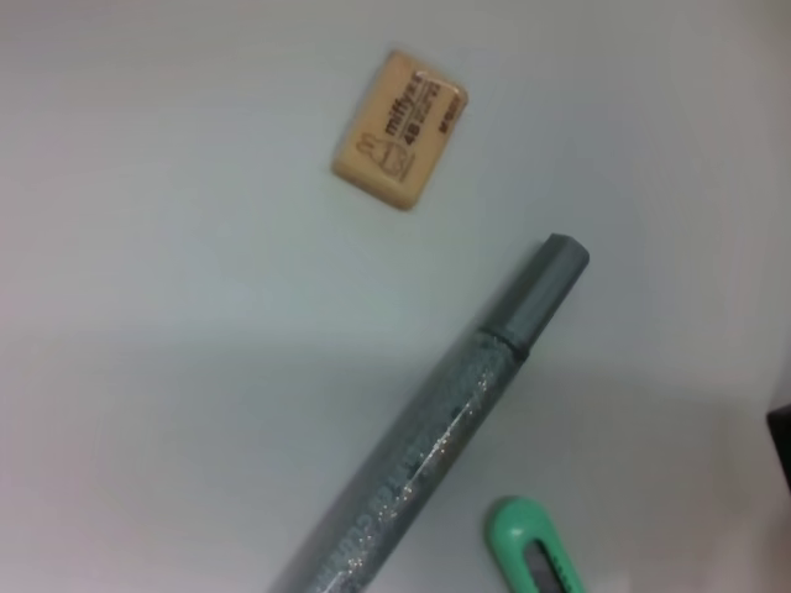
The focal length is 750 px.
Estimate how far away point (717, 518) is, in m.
0.200
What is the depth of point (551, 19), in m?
0.205
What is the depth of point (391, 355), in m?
0.182
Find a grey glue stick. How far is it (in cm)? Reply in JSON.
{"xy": [433, 433], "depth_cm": 17.0}
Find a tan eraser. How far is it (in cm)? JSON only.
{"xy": [399, 127], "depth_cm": 17.8}
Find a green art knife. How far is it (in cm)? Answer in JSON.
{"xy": [534, 554], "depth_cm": 17.8}
